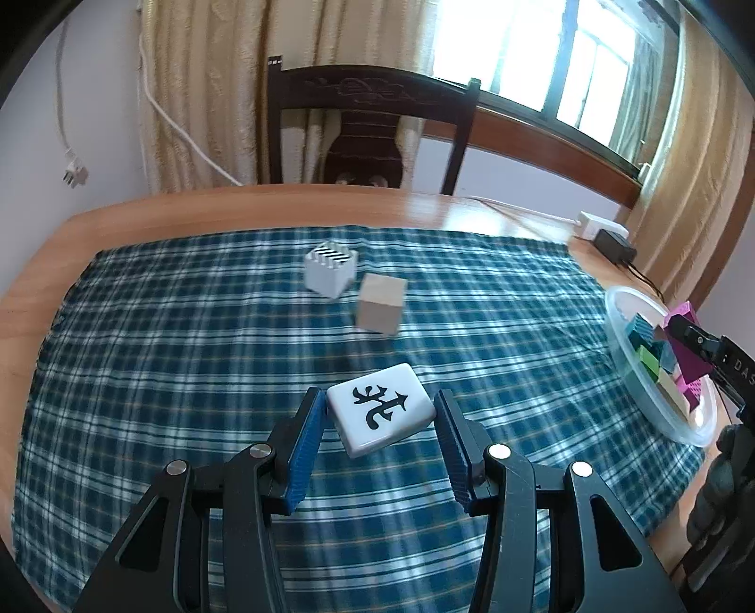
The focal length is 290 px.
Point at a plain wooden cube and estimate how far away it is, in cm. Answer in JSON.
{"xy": [381, 294], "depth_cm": 19.4}
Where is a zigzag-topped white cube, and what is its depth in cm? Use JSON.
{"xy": [331, 262], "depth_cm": 21.1}
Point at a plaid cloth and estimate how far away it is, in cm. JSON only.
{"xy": [179, 348], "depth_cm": 17.2}
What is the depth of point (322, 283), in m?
0.22
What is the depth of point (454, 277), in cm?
27.0
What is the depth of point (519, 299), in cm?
26.4
